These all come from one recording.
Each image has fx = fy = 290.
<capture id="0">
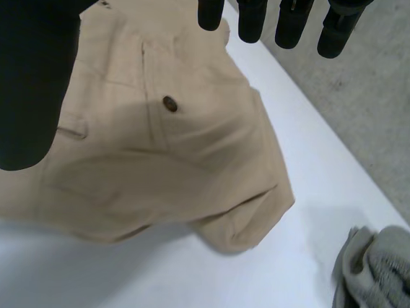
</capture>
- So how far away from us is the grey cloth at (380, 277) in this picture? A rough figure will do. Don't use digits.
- Thirty-one centimetres
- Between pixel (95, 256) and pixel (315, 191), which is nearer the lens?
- Pixel (95, 256)
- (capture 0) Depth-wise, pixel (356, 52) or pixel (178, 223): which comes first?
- Pixel (178, 223)
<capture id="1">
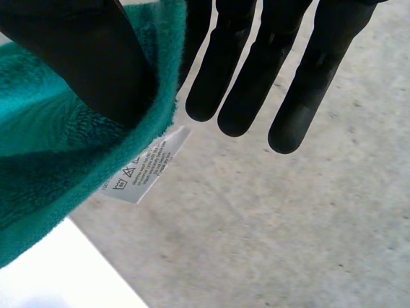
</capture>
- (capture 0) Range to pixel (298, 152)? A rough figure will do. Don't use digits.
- Forty-nine centimetres
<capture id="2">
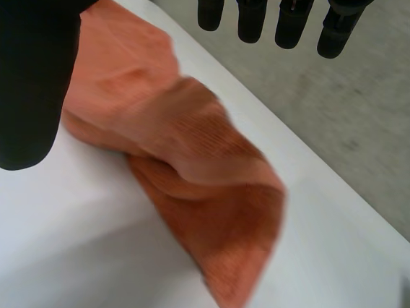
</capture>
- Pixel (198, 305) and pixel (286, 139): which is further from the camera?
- Pixel (286, 139)
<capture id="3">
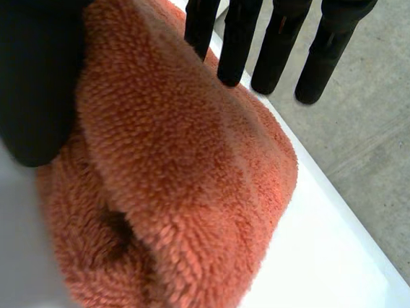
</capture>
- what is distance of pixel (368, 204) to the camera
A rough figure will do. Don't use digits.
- Fifty-seven centimetres
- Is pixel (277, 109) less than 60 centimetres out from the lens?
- No
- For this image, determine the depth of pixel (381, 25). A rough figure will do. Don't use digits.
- Sixty centimetres
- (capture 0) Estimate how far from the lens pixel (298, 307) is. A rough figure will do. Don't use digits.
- Twenty-nine centimetres
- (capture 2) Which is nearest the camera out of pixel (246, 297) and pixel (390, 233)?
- Pixel (246, 297)
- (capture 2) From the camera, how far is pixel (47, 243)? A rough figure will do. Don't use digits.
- Twenty centimetres
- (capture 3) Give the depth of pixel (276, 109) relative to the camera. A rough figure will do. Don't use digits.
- Seventy-two centimetres
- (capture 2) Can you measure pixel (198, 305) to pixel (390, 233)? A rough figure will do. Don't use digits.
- Fifty-four centimetres
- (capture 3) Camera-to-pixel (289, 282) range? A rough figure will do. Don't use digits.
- Nineteen centimetres
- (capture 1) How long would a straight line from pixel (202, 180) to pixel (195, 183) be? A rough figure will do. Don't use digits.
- Two centimetres
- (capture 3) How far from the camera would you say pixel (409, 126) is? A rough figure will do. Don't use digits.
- Fifty-five centimetres
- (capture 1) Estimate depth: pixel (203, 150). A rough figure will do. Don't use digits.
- Sixty-five centimetres
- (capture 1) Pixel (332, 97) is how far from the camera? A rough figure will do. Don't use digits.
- Sixty-two centimetres
